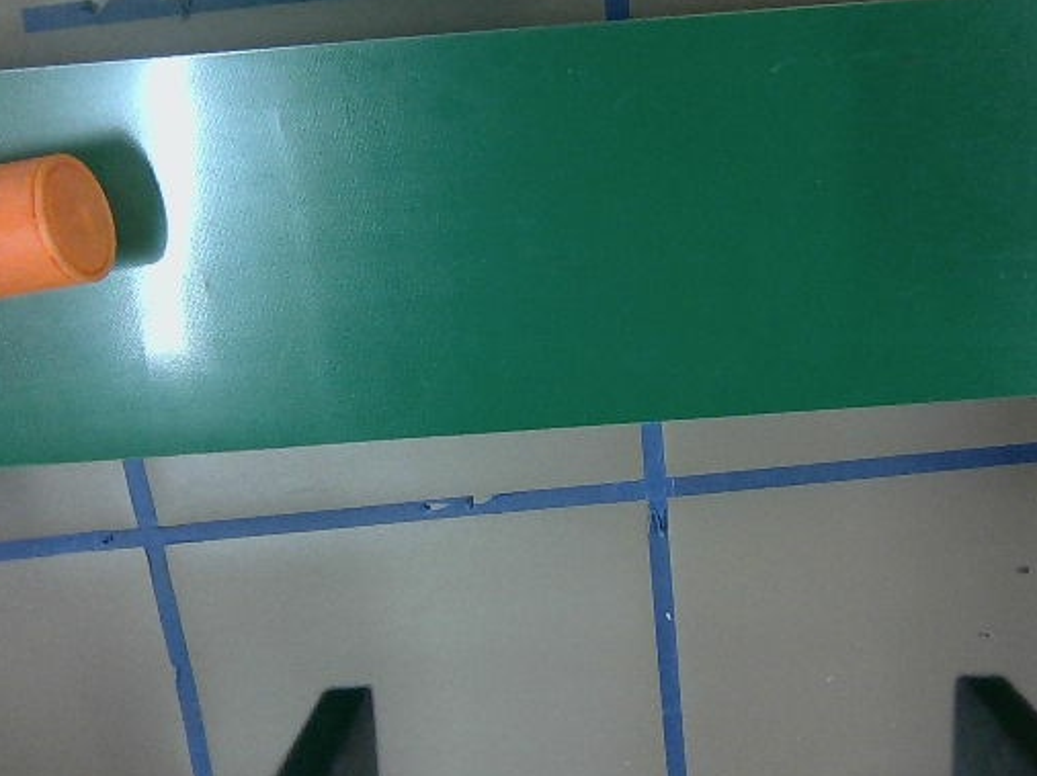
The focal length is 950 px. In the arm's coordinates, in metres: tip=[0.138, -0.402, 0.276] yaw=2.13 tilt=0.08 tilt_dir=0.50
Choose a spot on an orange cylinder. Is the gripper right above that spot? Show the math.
Orange cylinder: at (17, 228)
Going straight down, the gripper lands at: (622, 404)
Error right in the image ≈ -0.205 m
Error up in the image ≈ 0.074 m
Image right, in the arm's axes = (cos(yaw), sin(yaw)) = (cos(2.13), sin(2.13)) = (-0.531, 0.848)
Image up, in the arm's axes = (-sin(yaw), cos(yaw)) = (-0.848, -0.531)
Move = error right × image right + error up × image up = -0.205 × (-0.531, 0.848) + 0.074 × (-0.848, -0.531) = (0.046, -0.213) m
Goal = tip + move = (0.138, -0.402) + (0.046, -0.213) = (0.184, -0.615) m
Length of the move = √(0.046² + (-0.213)²) = 0.218 m
Lined up (within 0.02 m)? 0.218 ≥ 0.02, so no
